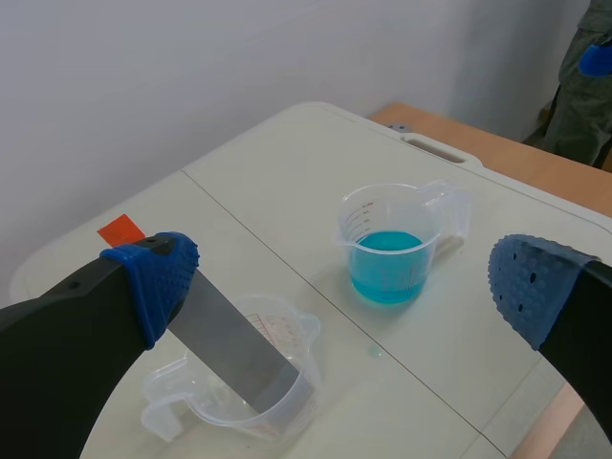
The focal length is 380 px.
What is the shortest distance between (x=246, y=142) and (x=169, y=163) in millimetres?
126

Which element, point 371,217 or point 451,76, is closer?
point 371,217

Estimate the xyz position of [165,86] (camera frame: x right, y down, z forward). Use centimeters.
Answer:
(-23.2, -24.3, 60.6)

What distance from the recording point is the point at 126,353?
0.085 metres

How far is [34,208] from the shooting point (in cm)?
60.0

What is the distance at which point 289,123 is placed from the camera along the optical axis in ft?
2.059

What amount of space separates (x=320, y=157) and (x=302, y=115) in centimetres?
13.3

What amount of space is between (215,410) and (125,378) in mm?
150

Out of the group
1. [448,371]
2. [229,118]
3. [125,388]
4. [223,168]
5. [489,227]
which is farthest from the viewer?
[229,118]

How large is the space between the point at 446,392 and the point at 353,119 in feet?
1.457

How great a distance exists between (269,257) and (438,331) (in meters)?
0.195

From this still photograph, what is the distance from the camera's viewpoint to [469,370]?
30.6 cm

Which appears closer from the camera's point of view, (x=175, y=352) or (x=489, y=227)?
(x=175, y=352)

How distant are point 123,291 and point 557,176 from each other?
80.6cm

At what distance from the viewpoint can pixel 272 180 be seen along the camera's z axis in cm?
52.8

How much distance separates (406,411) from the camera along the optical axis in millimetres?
293

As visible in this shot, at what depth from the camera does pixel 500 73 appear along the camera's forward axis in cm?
109.1

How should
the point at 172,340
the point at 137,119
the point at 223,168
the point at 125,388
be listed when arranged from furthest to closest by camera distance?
the point at 137,119, the point at 223,168, the point at 172,340, the point at 125,388

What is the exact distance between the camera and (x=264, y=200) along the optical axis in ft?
1.642

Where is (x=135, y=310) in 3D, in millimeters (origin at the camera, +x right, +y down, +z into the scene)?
(-40, 17, 87)

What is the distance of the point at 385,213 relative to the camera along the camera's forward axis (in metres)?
0.383

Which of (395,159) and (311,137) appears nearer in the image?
(395,159)

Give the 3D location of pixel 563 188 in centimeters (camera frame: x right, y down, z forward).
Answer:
(46.2, -8.6, 67.5)
